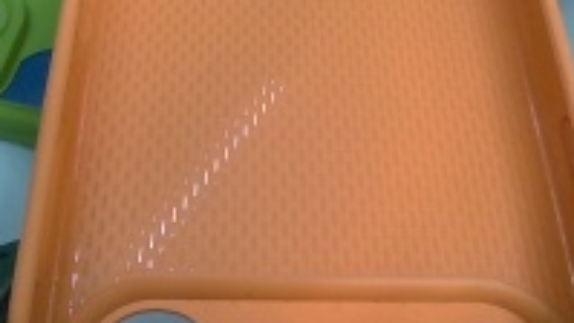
Query: Depth to the orange case at x=287, y=174, please. Round it.
Result: 3 inches
Query: So is the spot at x=310, y=186 further from the camera than 2 inches, would you say?
Result: yes
Query: How far is the spot at x=287, y=183 from me, looking through this camera? Round it.
Result: 3 inches
Query: Depth reading at the spot at x=442, y=315? Round it.
Result: 3 inches
Query: Give me the direct distance from the spot at x=287, y=183 to the spot at x=113, y=220. Round it.
Result: 1 inch
Query: How far away from the viewer does the spot at x=537, y=191 sit? Round it.
Result: 3 inches
Query: If I'm looking through this camera, how far away is the spot at x=113, y=220? Round it.
Result: 3 inches
